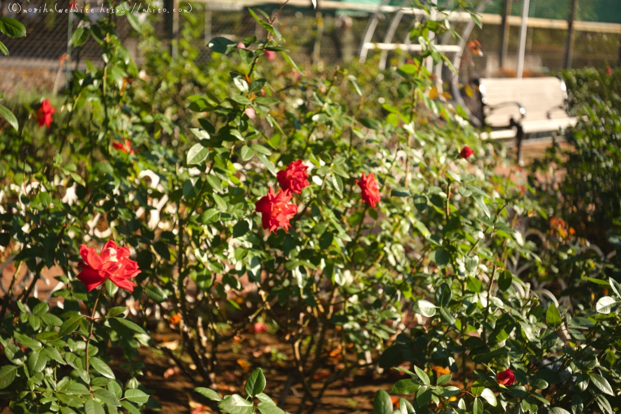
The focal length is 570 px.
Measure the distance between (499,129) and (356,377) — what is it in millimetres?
7010

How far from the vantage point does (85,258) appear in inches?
52.5

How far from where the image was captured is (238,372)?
105 inches

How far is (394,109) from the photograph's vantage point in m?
2.08

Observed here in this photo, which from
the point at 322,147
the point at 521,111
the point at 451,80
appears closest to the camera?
the point at 322,147

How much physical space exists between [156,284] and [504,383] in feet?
5.51

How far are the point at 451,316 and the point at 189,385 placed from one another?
1.54 m

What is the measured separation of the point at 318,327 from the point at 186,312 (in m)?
0.65

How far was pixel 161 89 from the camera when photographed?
435 cm

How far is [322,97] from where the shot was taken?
204 cm

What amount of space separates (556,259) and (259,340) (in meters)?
1.62

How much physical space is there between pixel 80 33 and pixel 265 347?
1.74 meters

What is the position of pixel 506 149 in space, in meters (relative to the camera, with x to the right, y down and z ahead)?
(1.26, -0.37, 3.68)

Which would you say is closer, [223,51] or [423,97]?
[223,51]

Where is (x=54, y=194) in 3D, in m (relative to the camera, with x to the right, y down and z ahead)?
(-1.04, -0.05, 2.31)

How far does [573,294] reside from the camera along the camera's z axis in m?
2.12

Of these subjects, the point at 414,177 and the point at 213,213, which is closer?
the point at 213,213

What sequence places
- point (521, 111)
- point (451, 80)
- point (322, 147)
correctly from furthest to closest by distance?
point (451, 80) → point (521, 111) → point (322, 147)

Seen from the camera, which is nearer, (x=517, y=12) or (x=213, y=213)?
(x=213, y=213)

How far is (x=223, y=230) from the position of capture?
2.23 meters

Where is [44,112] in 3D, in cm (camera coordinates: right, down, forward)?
(-114, -40, 244)

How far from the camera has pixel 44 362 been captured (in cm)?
122

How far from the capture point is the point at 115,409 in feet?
3.77
